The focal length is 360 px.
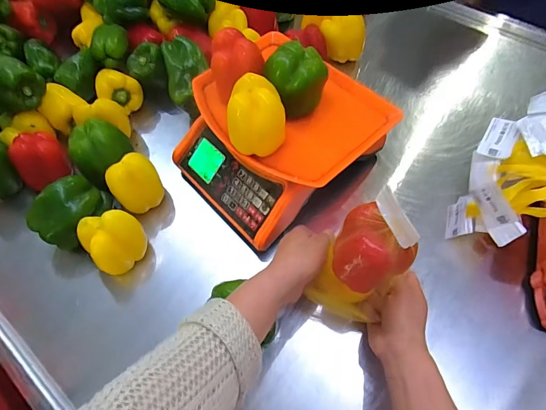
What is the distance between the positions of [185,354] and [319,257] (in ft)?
0.649

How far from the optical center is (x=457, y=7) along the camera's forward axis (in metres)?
0.911

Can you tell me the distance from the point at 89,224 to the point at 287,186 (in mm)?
282

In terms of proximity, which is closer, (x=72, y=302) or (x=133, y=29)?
(x=72, y=302)

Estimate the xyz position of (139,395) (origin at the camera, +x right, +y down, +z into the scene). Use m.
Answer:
(-0.097, 0.138, 0.263)

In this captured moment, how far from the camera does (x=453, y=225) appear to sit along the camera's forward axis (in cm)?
56.9

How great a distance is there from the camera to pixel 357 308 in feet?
1.573

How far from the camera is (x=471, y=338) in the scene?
19.53 inches

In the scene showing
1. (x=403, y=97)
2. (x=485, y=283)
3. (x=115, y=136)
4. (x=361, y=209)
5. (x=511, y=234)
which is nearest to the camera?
(x=361, y=209)

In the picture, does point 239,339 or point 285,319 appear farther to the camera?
point 285,319

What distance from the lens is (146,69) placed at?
70.3 cm

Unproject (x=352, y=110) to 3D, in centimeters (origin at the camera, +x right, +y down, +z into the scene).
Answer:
(12.3, -14.7, 56.2)

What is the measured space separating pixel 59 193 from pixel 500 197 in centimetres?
62.5

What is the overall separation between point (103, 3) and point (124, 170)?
416mm

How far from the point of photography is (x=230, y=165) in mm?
577

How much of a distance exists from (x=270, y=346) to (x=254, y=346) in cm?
17.8

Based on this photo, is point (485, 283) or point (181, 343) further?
point (485, 283)

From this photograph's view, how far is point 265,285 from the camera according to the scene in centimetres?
38.2

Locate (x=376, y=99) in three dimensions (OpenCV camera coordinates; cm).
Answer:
(16.2, -16.6, 56.8)

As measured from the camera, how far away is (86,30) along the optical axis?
764 mm

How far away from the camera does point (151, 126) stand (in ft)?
2.535

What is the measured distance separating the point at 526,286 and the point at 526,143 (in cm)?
20.9

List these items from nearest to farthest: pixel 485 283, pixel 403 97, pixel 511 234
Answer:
pixel 511 234 → pixel 485 283 → pixel 403 97
